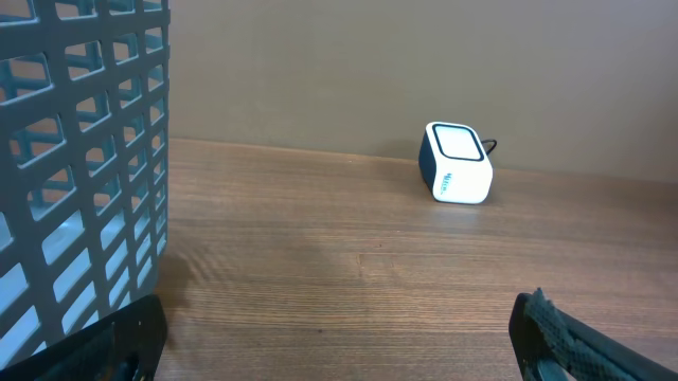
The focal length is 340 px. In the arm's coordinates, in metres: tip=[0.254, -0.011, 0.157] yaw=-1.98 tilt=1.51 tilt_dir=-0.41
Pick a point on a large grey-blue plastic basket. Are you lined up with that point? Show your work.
Large grey-blue plastic basket: pixel (50, 96)
Going straight down, the gripper lands: below the image
Gap right in the image ~ -0.109 m
Gap up in the image ~ 0.056 m
Image right, in the arm's axes = (cos(yaw), sin(yaw)) = (cos(-1.98), sin(-1.98)) = (-0.398, -0.917)
Image up, in the arm's axes = (-sin(yaw), cos(yaw)) = (0.917, -0.398)
Move = gap right * image right + gap up * image up = -0.109 * (-0.398, -0.917) + 0.056 * (0.917, -0.398) = (0.095, 0.078) m
Target = tip + move = (0.254, -0.011) + (0.095, 0.078) = (0.349, 0.067) m
Length of the move = sqrt(0.095**2 + 0.078**2) = 0.123 m
Lined up (within 0.02 m)? 0.123 >= 0.02, so no
